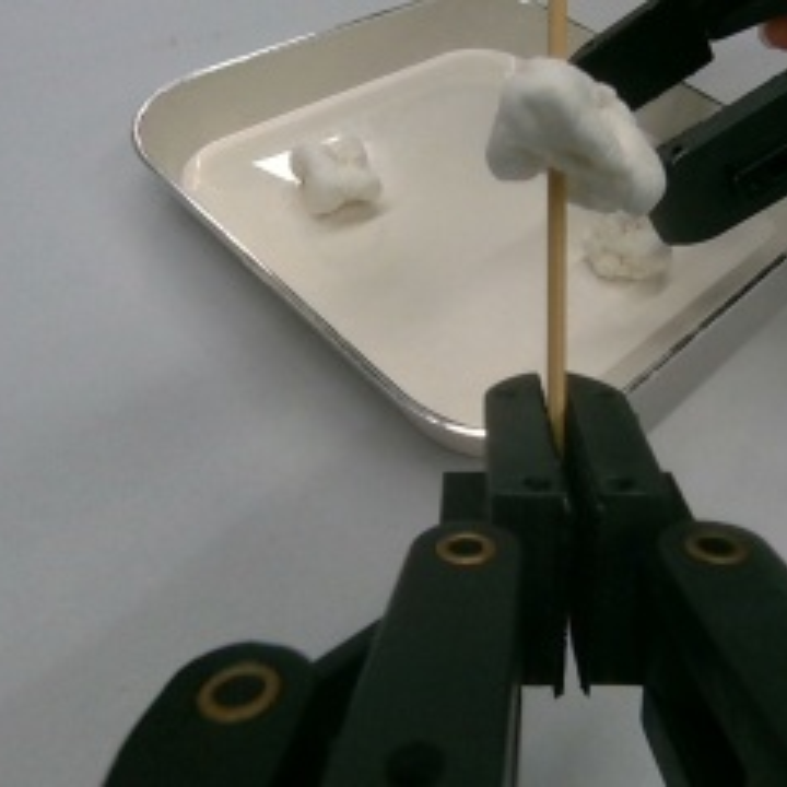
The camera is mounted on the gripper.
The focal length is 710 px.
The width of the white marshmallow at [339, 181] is 0.019 m.
